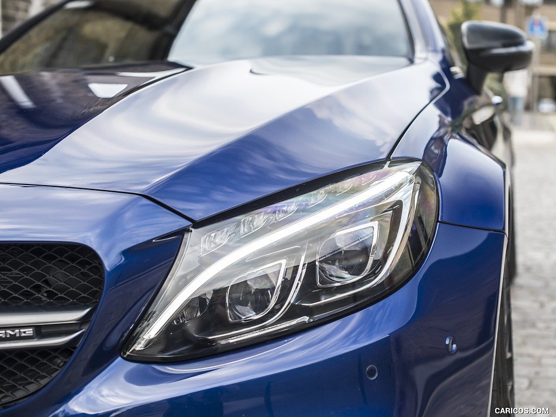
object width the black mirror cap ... 0.20 m
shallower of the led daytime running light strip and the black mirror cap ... the led daytime running light strip
